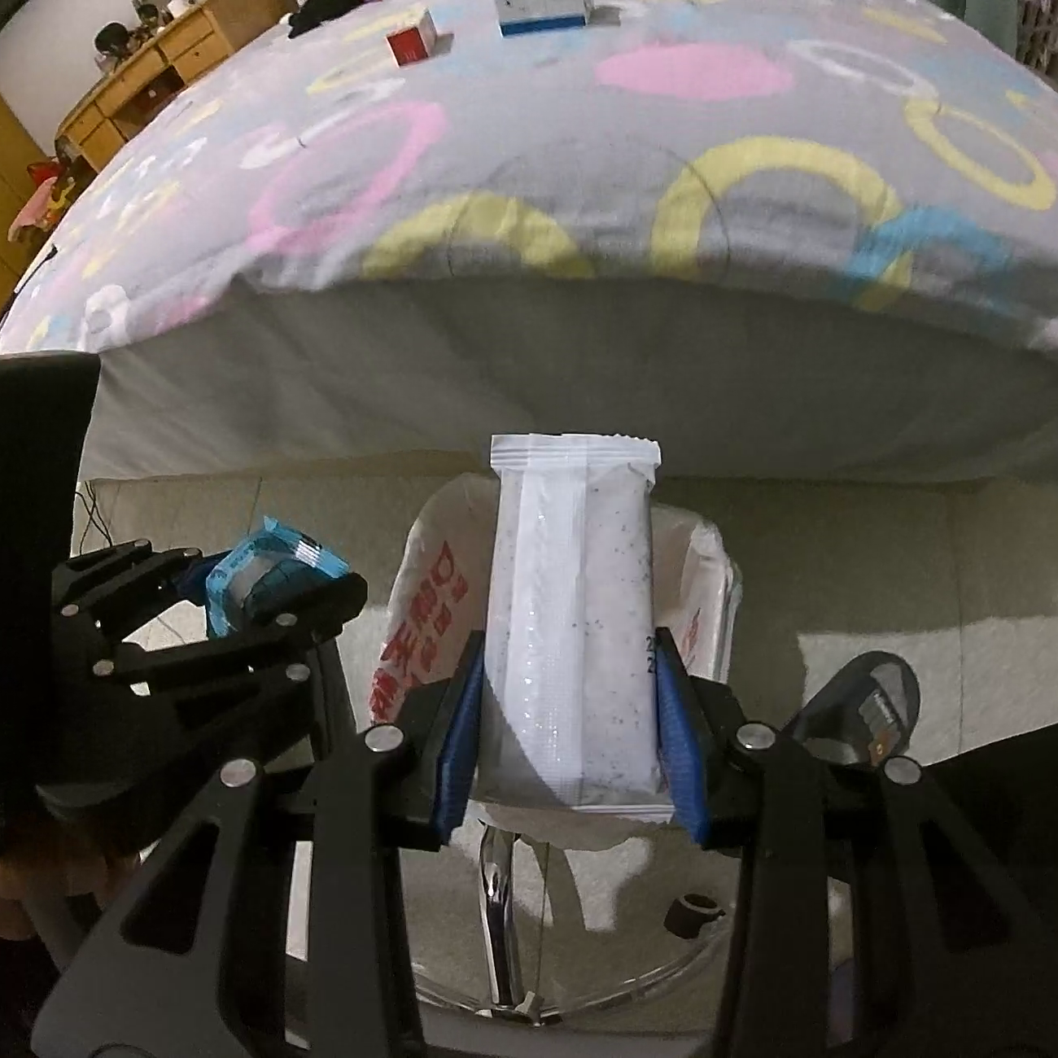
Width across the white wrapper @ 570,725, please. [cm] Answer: 3.7 cm.
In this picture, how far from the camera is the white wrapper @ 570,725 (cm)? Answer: 9.5 cm.
